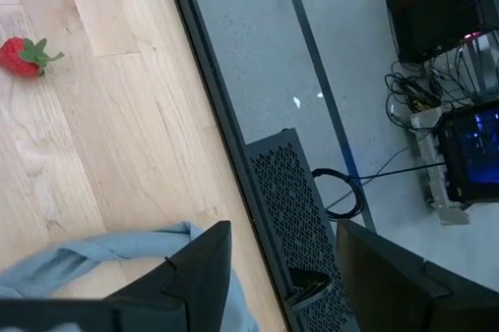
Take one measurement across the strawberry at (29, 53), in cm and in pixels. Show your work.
True size ≈ 4.4 cm
Endpoints: (11, 72), (45, 38)
Size in the image = √((45 − 11)² + (72 − 38)²) = 48 px
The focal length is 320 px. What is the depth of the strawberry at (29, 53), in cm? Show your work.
Distance = focal length × true size / size in the image = 320 × 4.4 / 48 = 29.3 cm
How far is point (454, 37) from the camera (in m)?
1.91
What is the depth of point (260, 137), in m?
1.49
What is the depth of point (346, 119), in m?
1.81
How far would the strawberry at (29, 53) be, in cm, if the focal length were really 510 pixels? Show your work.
Distance = focal length × true size / size in the image = 510 × 4.4 / 48 = 46.8 cm
